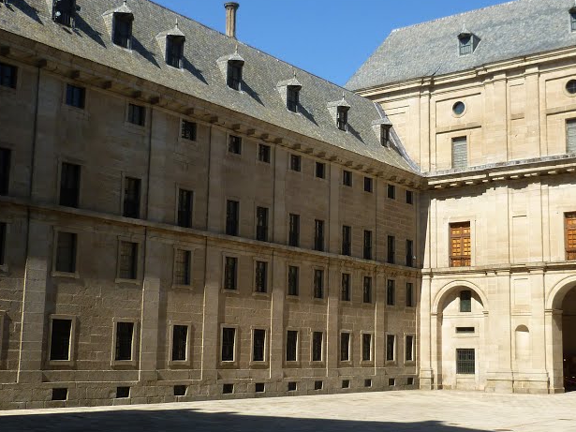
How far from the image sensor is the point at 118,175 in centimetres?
3474

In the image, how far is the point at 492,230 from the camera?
158 feet

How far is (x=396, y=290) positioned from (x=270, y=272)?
1142 centimetres

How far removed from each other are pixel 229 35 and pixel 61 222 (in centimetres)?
2252

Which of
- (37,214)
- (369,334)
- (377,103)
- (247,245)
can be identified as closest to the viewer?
(37,214)

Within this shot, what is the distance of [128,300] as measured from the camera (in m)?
34.4

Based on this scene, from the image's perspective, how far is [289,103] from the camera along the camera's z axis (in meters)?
45.7

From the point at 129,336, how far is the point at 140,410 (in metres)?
4.86

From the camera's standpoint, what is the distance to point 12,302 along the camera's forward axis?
30.5 meters

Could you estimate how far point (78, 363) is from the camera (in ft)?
106

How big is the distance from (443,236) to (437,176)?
376 centimetres

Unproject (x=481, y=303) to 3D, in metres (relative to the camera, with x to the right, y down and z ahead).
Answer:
(11.65, 5.24, 48.78)

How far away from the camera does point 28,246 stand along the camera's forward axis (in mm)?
31156

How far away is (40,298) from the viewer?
31.3 meters

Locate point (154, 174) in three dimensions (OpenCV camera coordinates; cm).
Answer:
(-574, -178, 3613)

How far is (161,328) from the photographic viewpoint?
35.5m

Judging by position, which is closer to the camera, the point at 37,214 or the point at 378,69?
the point at 37,214

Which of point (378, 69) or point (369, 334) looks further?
point (378, 69)

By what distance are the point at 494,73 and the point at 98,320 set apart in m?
28.9

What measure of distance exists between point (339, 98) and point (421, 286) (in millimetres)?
12909

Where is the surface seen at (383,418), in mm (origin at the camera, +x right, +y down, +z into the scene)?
(3402, 7198, 29182)

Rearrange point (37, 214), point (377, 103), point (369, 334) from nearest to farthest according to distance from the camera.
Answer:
point (37, 214) < point (369, 334) < point (377, 103)
